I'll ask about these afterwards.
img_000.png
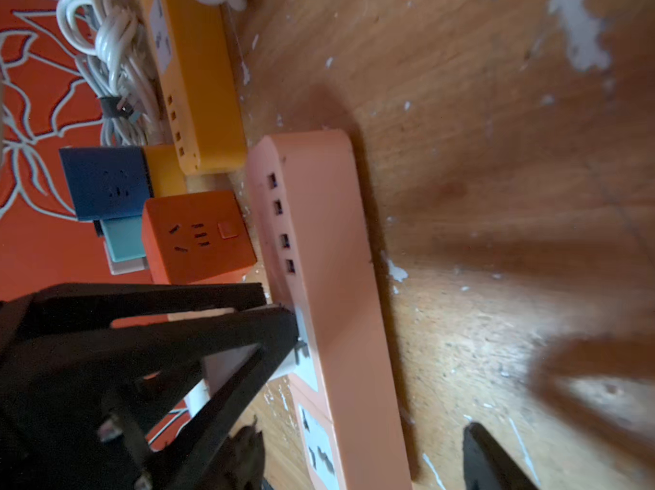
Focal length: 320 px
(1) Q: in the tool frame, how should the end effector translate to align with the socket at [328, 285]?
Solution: Roughly 0.014 meters left and 0.022 meters up.
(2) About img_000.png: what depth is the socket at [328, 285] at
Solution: Roughly 0.128 meters from the viewpoint.
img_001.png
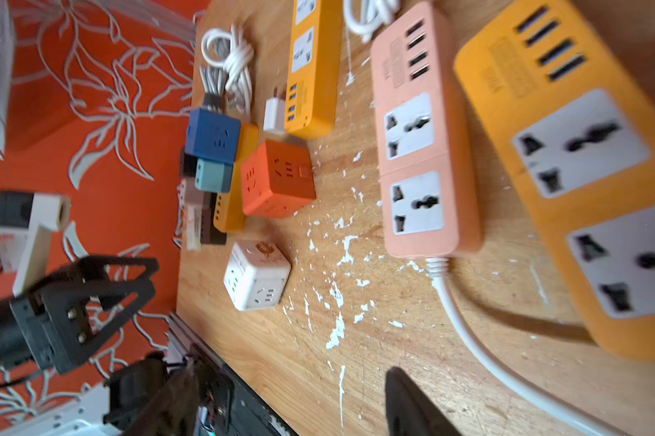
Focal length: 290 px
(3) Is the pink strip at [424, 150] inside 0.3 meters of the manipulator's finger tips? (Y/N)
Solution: Y
